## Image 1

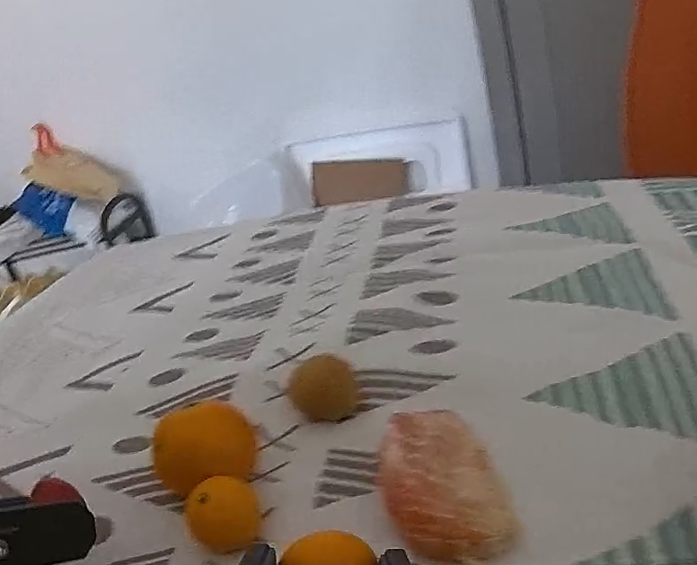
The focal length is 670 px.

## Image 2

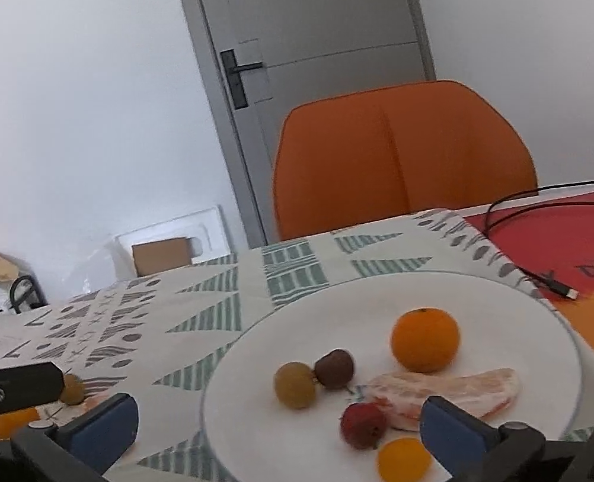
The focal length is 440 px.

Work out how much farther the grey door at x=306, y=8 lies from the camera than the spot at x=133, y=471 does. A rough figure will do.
Depth difference is 1307 millimeters.
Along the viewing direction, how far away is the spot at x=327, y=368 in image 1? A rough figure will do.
256 millimeters, roughly.
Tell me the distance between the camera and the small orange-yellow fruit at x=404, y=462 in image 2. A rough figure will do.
About 178 millimeters from the camera.
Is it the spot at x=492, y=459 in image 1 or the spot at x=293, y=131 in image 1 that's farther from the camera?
It's the spot at x=293, y=131 in image 1.
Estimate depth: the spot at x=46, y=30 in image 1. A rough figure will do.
That's 1729 millimeters.
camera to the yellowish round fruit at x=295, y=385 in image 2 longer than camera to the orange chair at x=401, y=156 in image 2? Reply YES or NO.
NO.
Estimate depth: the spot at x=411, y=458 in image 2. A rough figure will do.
178 millimeters from the camera.
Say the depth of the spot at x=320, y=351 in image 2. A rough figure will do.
I'd estimate 289 millimeters.
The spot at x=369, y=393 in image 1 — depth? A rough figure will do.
The depth is 267 millimeters.
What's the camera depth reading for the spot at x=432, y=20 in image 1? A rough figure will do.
Estimated at 1537 millimeters.
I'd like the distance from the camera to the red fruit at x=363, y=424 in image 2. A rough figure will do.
206 millimeters, roughly.
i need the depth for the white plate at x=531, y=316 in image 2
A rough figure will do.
Approximately 234 millimeters.
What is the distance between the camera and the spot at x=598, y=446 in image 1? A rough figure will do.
The spot at x=598, y=446 in image 1 sits about 210 millimeters away.
